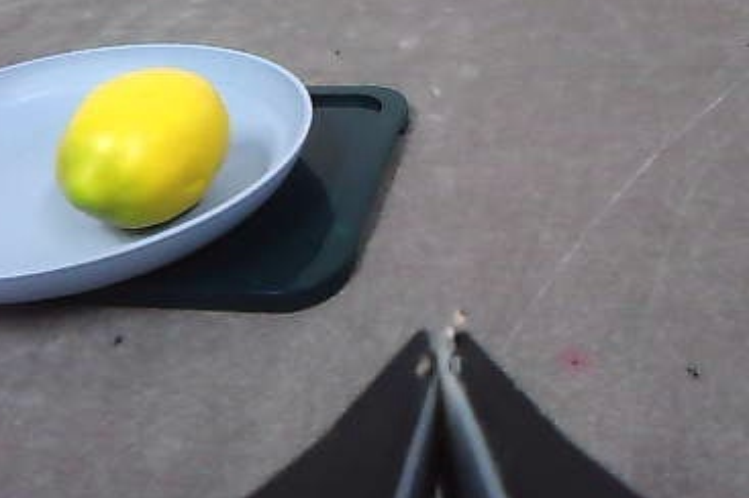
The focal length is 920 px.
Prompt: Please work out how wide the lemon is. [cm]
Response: About 5.6 cm, judging by the image.

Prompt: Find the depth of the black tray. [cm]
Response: I'd estimate 36.8 cm.

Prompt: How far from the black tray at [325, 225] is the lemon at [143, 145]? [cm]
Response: Close to 7.6 cm.

